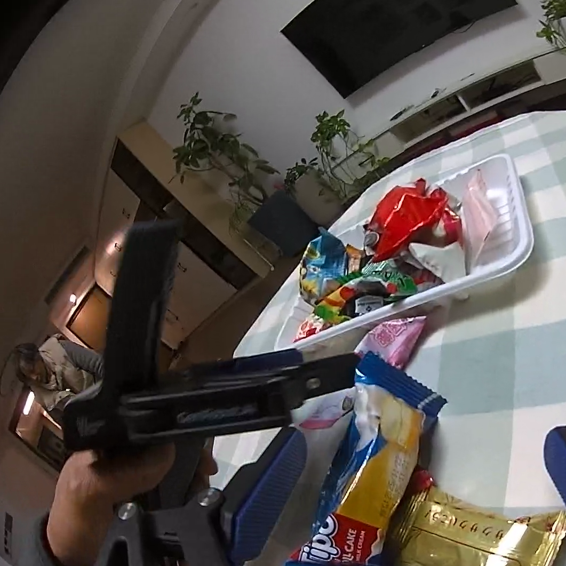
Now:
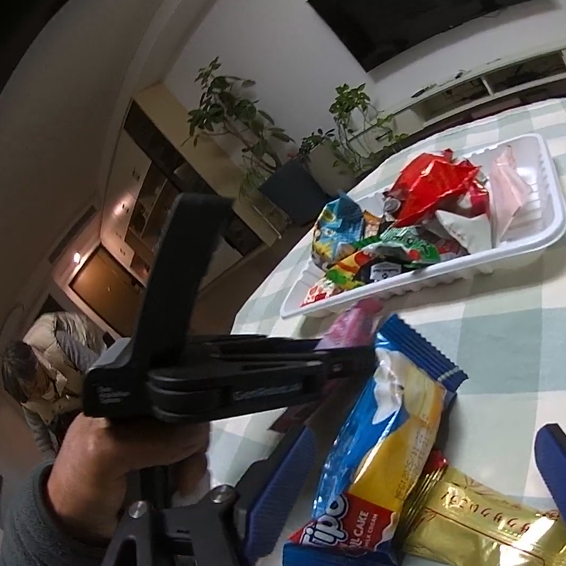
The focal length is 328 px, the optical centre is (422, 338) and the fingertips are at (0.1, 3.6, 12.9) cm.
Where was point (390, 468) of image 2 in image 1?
[372, 489]
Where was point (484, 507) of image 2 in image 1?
[462, 520]
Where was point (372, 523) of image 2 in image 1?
[360, 539]
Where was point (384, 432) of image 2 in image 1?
[365, 457]
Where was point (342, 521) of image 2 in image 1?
[334, 539]
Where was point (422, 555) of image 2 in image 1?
out of view
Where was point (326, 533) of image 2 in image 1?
[320, 550]
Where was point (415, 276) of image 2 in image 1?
[394, 308]
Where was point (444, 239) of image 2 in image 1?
[420, 269]
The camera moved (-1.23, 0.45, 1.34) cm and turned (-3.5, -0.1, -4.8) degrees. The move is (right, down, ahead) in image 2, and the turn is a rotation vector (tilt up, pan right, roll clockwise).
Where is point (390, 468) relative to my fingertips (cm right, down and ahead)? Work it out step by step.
In image 1: (372, 489)
Lens distortion: too large to triangulate
Depth ~ 12.7 cm
Right of the camera ~ -1.4 cm
Down from the camera ~ 5.4 cm
From the fingertips = (right, down, depth) - fingertips = (-1.4, 5.4, 12.7) - (0.1, 3.6, 12.9) = (-1.5, 1.8, -0.2) cm
Between the fingers? maybe
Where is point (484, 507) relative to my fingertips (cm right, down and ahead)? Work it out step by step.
In image 1: (462, 520)
Lens distortion: too large to triangulate
Depth ~ 11.8 cm
Right of the camera ~ 2.5 cm
Down from the camera ~ 6.8 cm
From the fingertips = (right, down, depth) - fingertips = (2.5, 6.8, 11.8) - (0.1, 3.6, 12.9) = (2.4, 3.2, -1.1) cm
Between the fingers? no
